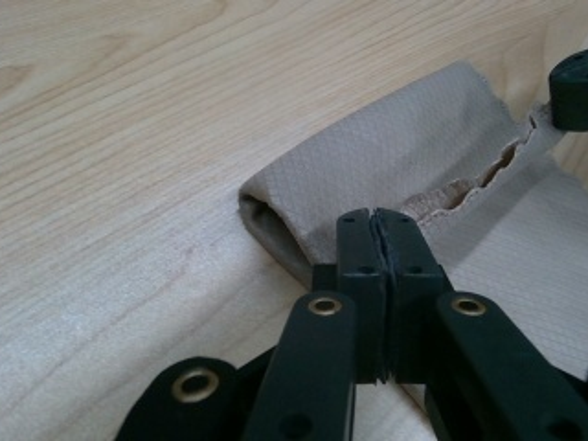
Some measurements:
Tell me how far it is between the point at 135,280 and the cloth @ 384,138. In inches, please. Leave out the unit. Answer: 3
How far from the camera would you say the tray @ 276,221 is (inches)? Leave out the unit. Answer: no tray in view
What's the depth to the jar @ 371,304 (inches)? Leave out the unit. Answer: not visible
